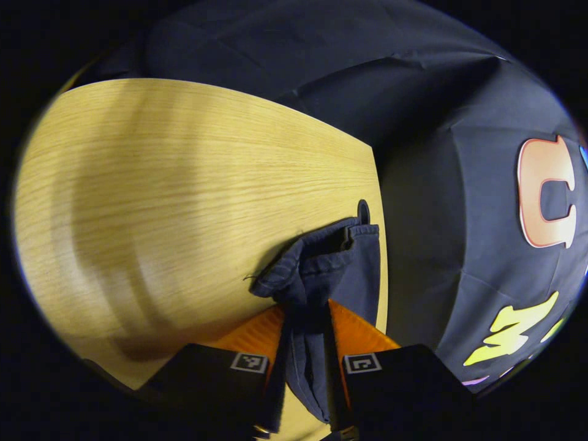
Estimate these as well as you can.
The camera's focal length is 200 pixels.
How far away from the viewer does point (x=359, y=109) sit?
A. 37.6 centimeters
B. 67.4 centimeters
A.

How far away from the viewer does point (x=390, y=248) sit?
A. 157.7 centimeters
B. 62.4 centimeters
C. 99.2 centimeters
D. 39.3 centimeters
D.

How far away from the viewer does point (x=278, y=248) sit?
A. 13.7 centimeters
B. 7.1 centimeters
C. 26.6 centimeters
A.

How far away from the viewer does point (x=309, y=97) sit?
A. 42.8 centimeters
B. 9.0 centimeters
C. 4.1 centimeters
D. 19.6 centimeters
A.

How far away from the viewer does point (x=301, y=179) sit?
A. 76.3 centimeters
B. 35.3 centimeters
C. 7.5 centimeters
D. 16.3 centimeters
D.

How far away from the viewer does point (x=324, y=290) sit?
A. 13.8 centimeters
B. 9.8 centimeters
A.

